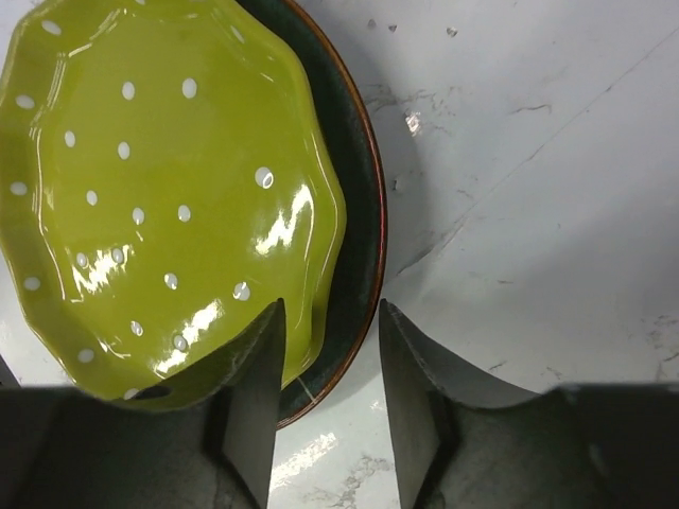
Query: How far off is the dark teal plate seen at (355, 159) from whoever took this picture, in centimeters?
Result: 14.3cm.
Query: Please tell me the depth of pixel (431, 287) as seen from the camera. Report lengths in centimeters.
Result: 16.7cm.
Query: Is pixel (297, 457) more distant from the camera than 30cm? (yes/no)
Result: No.
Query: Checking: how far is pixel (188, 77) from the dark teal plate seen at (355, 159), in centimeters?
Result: 8.0cm.
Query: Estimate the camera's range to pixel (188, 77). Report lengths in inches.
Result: 6.5in.
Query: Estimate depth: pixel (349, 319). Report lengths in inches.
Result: 6.1in.
